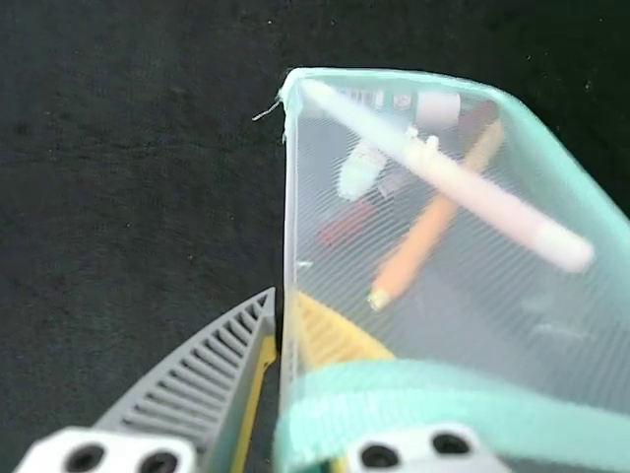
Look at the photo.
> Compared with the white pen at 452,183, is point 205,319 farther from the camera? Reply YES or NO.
YES
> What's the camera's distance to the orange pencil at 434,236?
22.3cm
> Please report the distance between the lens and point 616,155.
29.8cm
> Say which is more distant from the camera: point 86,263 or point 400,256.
point 86,263
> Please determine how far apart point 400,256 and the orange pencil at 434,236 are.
2.0cm
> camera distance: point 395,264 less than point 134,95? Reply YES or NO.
YES
